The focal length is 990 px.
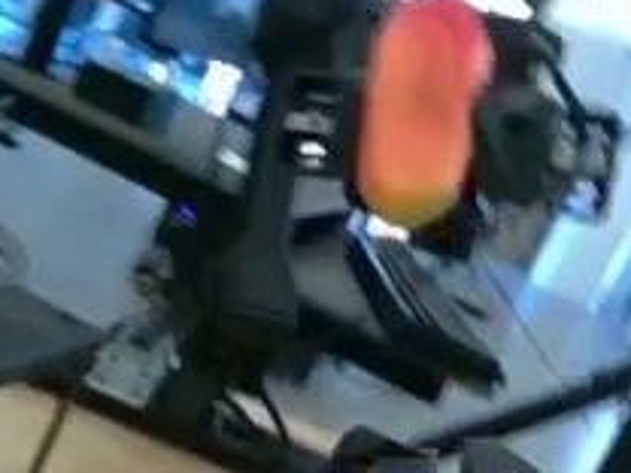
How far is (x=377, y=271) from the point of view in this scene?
1.339 m

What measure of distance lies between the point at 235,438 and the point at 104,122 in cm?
60.3

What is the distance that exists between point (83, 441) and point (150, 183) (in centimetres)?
59.2

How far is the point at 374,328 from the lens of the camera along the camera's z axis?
118.8 cm

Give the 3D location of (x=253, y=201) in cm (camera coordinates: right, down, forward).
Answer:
(-5.1, -2.8, 82.7)

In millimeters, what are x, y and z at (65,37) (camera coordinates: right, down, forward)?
(-331, -262, 1336)

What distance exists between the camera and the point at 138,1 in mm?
1233

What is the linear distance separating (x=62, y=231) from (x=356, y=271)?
2.337m

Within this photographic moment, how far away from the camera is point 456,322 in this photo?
1260mm

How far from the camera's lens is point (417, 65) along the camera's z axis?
1.405 ft

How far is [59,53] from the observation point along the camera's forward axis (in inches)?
53.17

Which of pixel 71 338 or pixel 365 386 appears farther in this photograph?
pixel 365 386

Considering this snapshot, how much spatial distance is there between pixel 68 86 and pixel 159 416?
0.680 m

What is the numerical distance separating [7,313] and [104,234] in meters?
3.071

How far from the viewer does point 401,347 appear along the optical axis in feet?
3.862

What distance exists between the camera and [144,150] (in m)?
1.277

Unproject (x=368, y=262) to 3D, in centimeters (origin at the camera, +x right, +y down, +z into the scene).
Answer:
(7.6, 3.8, 139.2)

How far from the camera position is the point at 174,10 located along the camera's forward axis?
1218mm

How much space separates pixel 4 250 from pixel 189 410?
44.6cm
